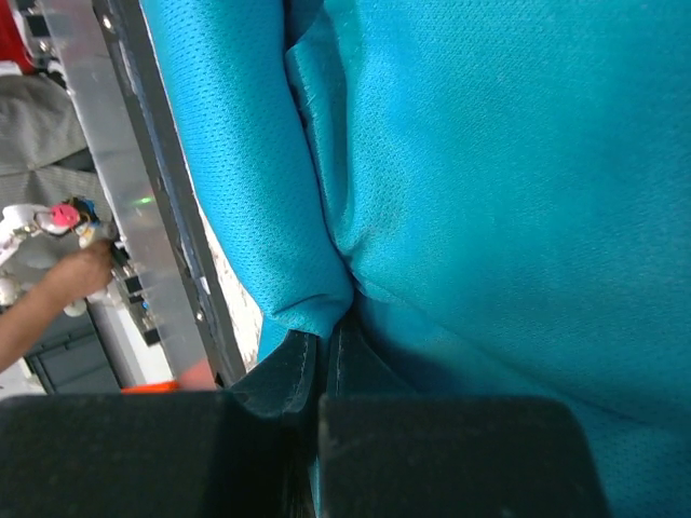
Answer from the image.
What's the z-distance of the t-shirt at pixel [507, 194] from the camera?
=> 3.1 in, roughly.
What's the z-distance of the surface at [144, 193] from the camera?
=> 16.9 in, roughly.
What's the z-distance of the surface at [656, 263] from the camera?
=> 2.5 in, roughly.
What's the z-distance of the surface at [162, 460] from the camera?
=> 1.2 in, roughly.
What's the z-distance of the surface at [639, 154] from the camera?
=> 2.4 in, roughly.
What's the z-distance of the surface at [605, 312] from the camera?
=> 2.9 in, roughly.
Which has the lower depth value, the surface at [205, 310] or the surface at [459, 318]?
=> the surface at [459, 318]
